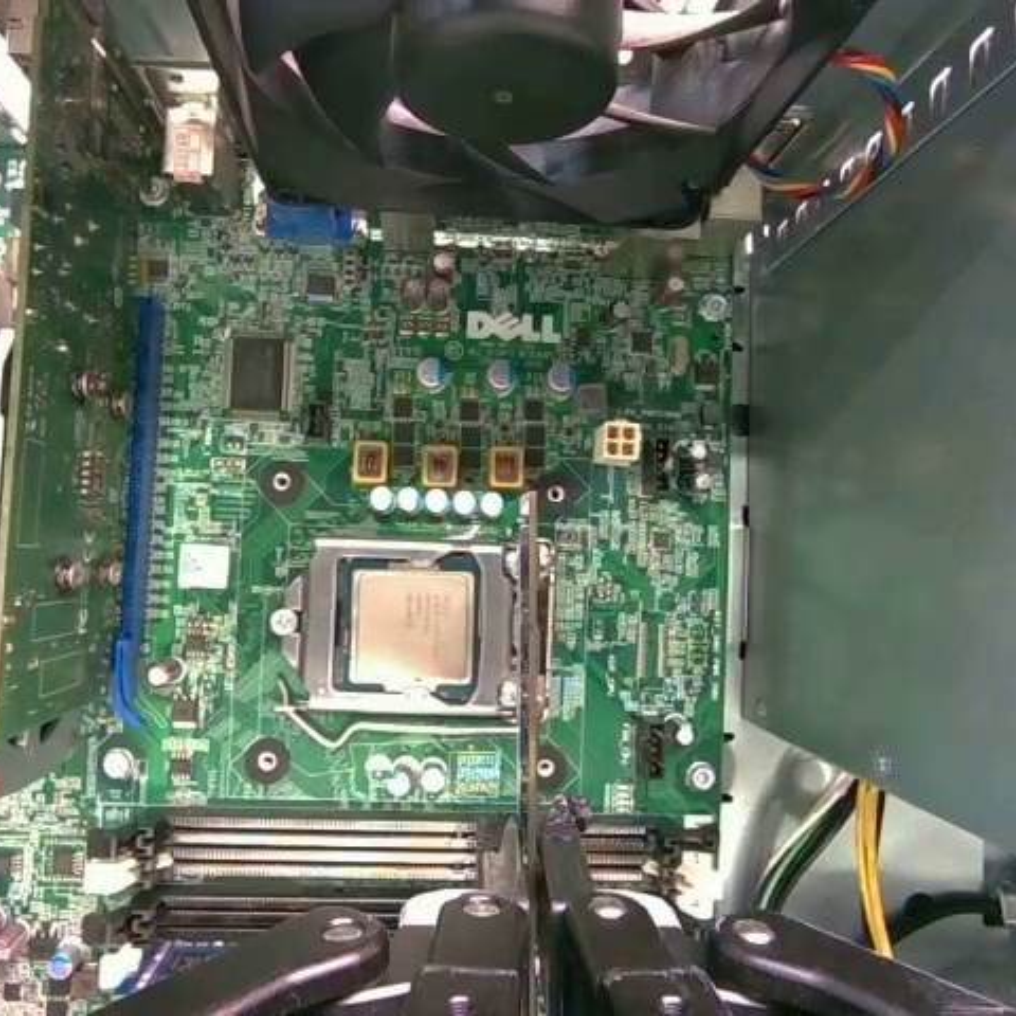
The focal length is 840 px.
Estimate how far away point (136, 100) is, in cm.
20.3
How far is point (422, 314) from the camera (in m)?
0.235
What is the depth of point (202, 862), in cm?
22.0
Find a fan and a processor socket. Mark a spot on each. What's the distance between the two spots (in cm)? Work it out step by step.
Fan: pixel (532, 111), depth ≈ 14.4 cm
Processor socket: pixel (405, 629), depth ≈ 22.4 cm
Offset in the image plane ≈ 10.4 cm
Depth offset = 22.4 − 14.4 = 8.0 cm
Distance = √(offset in the image plane² + depth offset²) = √(10.4² + 8.0²) = 13.1 cm
